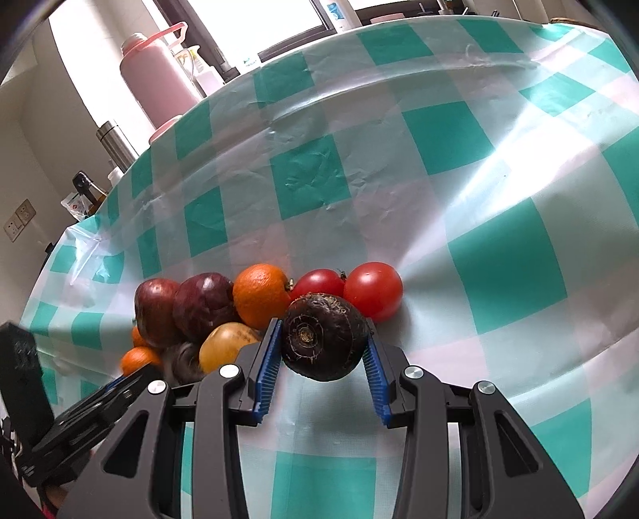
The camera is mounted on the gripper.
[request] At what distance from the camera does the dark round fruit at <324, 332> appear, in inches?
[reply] approximately 3.8 in
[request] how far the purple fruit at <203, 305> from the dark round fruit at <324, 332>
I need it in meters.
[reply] approximately 0.101 m
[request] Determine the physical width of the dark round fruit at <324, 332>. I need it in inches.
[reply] approximately 1.5 in
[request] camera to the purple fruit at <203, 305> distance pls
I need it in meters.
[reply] approximately 0.155 m
